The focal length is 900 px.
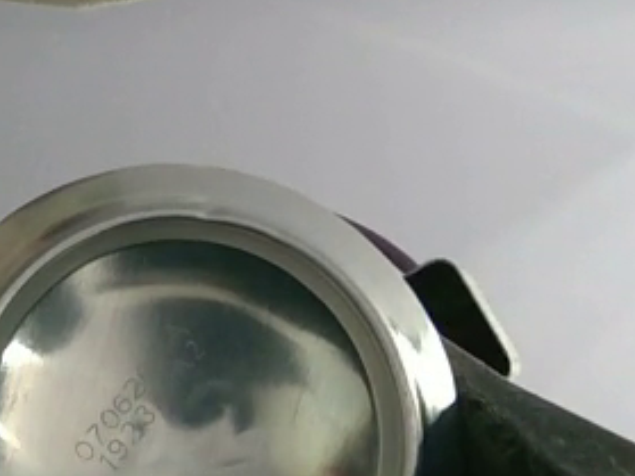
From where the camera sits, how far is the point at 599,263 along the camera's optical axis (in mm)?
873

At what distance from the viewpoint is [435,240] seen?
84.1 cm

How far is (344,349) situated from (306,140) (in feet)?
2.38

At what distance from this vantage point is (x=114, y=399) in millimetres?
102

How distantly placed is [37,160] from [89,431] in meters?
0.70

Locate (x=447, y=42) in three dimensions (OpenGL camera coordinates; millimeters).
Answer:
(120, 186, -871)

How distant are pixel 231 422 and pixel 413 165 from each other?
2.469 ft

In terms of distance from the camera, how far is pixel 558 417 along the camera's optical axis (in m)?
0.10

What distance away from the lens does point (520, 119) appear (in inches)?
34.47

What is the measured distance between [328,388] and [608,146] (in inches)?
32.95

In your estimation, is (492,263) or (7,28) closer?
(7,28)

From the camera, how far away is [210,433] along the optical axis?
104 mm

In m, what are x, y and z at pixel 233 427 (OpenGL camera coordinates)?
(-0.010, -0.022, -0.105)

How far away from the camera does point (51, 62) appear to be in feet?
2.51

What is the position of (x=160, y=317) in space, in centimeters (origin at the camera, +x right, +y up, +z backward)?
(-1.9, -0.9, -10.5)

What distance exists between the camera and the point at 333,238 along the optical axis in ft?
0.36

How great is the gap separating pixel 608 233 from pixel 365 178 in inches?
9.29

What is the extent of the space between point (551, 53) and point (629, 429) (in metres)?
0.35

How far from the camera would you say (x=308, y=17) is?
0.84 m
